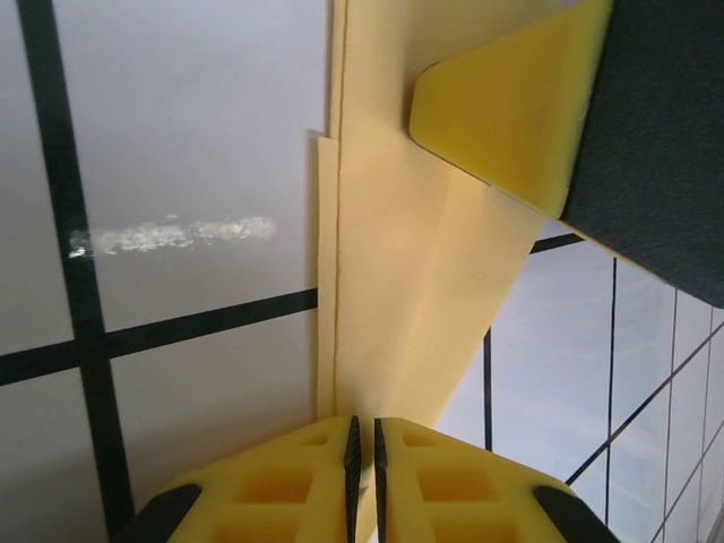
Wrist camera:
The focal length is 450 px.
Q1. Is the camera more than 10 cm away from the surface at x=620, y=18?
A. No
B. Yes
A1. A

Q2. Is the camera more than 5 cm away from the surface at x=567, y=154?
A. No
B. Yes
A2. B

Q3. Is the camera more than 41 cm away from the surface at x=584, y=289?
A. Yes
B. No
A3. B

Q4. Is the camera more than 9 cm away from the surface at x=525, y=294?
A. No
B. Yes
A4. B

